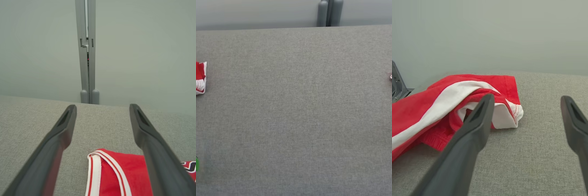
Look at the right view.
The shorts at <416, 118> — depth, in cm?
I'd say 21.4 centimeters.

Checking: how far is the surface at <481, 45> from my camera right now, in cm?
About 61.9 centimeters from the camera.

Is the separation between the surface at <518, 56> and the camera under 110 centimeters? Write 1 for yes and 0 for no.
1

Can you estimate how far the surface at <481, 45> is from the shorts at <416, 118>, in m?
Roughly 0.461 meters.

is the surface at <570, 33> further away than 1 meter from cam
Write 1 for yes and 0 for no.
0

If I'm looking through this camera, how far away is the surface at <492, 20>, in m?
Roughly 0.553 meters from the viewpoint.

